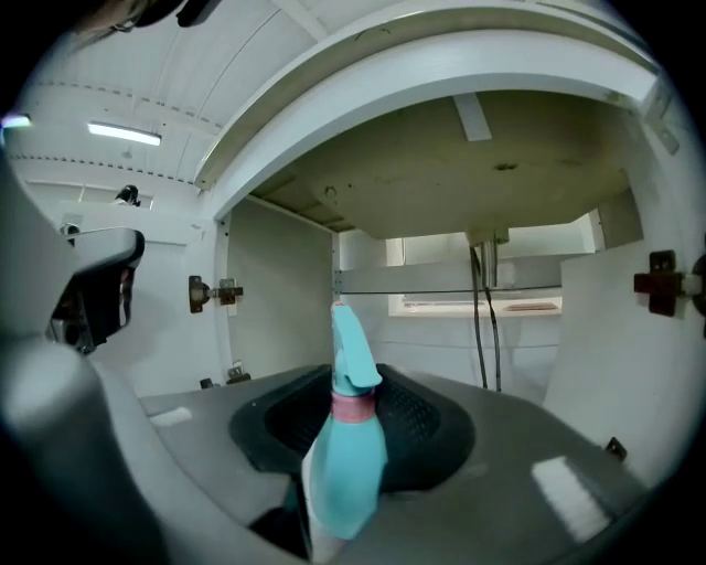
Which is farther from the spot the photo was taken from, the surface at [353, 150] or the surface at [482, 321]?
the surface at [482, 321]
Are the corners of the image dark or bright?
The corners are dark, with black vignetting around a rounded fisheye view.
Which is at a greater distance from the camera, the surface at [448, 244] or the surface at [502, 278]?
the surface at [448, 244]
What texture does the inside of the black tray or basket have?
A perforated, mesh-like texture
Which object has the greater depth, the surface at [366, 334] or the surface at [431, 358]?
the surface at [366, 334]
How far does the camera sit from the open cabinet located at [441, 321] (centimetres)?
48 cm
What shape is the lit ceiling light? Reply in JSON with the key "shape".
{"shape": "long thin rectangle"}
